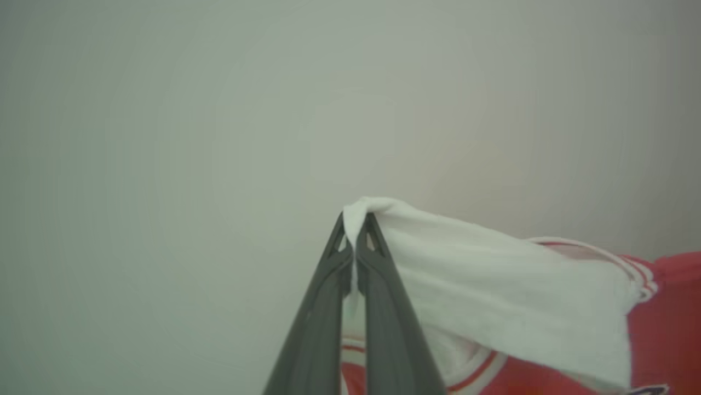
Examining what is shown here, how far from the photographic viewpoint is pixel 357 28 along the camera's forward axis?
1.011 feet

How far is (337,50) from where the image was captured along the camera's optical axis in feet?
1.012

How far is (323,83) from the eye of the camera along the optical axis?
313 millimetres

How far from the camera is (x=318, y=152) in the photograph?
0.327 metres

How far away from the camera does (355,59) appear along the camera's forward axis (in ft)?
1.028

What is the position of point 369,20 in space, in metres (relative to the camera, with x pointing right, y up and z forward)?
(0.020, 0.224, 0.308)

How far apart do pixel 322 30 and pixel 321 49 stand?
21 millimetres

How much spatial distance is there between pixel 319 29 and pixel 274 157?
155 millimetres

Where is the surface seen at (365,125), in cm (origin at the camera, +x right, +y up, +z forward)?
(1.7, 10.5, 33.1)

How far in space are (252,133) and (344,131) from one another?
0.110m

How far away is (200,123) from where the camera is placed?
297 mm

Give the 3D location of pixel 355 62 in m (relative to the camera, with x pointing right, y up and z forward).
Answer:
(0.004, 0.175, 0.314)

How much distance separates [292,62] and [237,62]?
6.1cm

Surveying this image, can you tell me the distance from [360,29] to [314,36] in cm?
5.6

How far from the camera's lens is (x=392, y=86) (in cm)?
32.8

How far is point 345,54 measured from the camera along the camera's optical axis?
0.311 meters

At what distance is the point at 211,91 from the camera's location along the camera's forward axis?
0.960 feet
